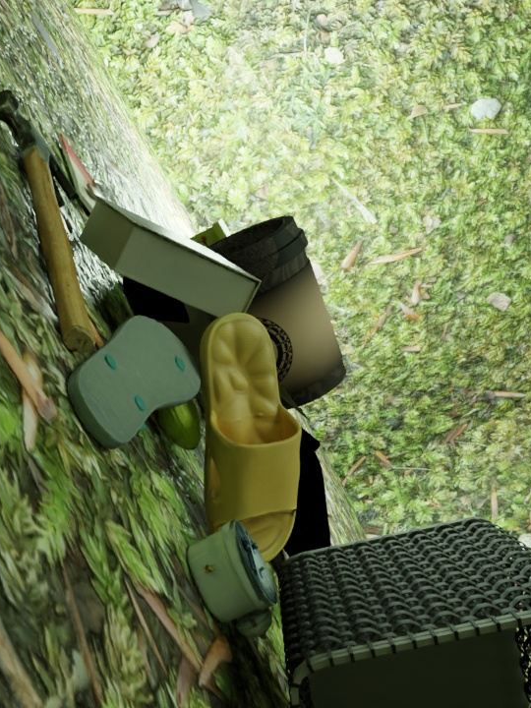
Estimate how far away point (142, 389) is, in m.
0.799
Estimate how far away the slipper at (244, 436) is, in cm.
92.4
